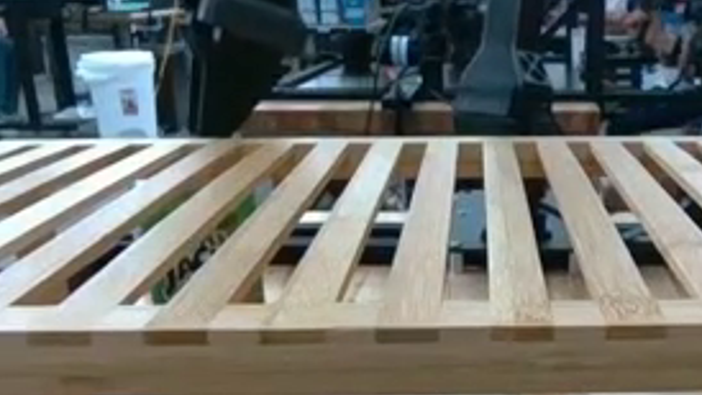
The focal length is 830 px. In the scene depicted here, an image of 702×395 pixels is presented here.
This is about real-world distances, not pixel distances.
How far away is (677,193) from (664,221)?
7.1cm

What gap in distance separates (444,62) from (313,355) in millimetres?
1690

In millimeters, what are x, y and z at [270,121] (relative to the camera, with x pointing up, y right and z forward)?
(154, -159, 1849)

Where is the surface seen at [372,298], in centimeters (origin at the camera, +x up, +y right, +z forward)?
(-2.7, 0.6, 22.4)

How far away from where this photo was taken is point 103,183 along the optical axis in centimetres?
36.5

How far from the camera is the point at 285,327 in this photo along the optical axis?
209 mm

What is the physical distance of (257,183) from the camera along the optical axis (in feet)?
1.173

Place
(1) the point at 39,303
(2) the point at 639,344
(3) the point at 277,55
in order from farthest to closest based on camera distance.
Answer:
(3) the point at 277,55 → (1) the point at 39,303 → (2) the point at 639,344

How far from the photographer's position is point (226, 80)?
1.662 ft

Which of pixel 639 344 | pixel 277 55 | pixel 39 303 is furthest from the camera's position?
pixel 277 55

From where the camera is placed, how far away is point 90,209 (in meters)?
0.340

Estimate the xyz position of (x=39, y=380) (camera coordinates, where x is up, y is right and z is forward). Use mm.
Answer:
(-46, -76, 220)

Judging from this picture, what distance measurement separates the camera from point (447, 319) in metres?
0.207

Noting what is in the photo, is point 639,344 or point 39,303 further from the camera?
point 39,303

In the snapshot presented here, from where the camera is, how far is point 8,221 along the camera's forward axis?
31.6cm

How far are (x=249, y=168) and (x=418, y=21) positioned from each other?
1.493 meters

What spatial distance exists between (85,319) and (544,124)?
0.561 meters

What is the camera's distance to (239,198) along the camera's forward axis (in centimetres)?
33.6

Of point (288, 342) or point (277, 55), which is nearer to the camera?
point (288, 342)

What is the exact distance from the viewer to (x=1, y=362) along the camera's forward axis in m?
0.220

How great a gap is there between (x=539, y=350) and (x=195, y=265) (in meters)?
0.135
